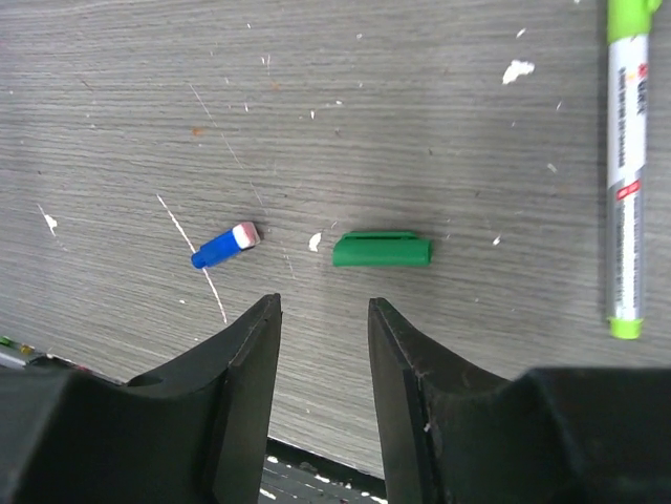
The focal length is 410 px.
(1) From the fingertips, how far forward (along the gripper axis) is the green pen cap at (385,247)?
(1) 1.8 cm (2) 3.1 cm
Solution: 2
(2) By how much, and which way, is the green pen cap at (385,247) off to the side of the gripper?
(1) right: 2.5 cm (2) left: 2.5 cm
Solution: 1
